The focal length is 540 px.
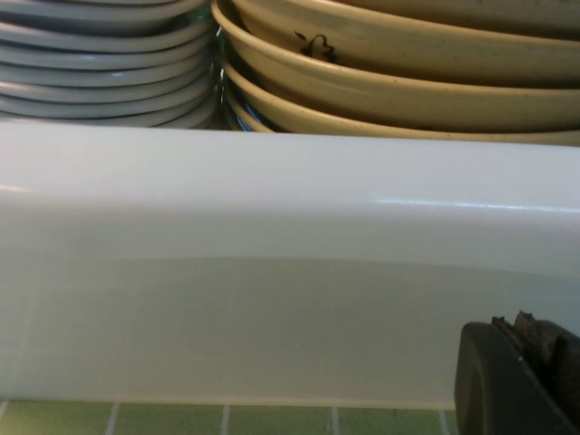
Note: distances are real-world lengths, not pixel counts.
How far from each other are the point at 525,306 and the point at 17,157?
14.6 centimetres

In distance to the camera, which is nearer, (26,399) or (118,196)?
(118,196)

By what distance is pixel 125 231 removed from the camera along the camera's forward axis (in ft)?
0.454

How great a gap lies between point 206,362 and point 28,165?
9.5 centimetres

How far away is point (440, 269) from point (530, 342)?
0.050 metres

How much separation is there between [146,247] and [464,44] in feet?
0.368

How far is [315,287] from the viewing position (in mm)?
158

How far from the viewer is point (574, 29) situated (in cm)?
16.7

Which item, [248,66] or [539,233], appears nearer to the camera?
[539,233]

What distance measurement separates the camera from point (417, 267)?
151 millimetres

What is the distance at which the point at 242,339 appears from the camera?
0.182m

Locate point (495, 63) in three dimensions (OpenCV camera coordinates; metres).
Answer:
(0.065, -0.049, 0.172)

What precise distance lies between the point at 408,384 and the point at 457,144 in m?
0.101

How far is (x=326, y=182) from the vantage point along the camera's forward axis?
0.135m

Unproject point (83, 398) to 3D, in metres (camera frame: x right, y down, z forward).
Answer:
(-0.083, 0.072, 0.220)

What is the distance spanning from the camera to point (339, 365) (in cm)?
19.6

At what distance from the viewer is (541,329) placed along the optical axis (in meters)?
0.105

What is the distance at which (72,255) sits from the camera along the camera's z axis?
5.76 inches

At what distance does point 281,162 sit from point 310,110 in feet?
0.215

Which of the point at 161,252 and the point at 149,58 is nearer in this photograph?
the point at 161,252

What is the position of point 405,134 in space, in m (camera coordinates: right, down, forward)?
(0.040, -0.029, 0.191)
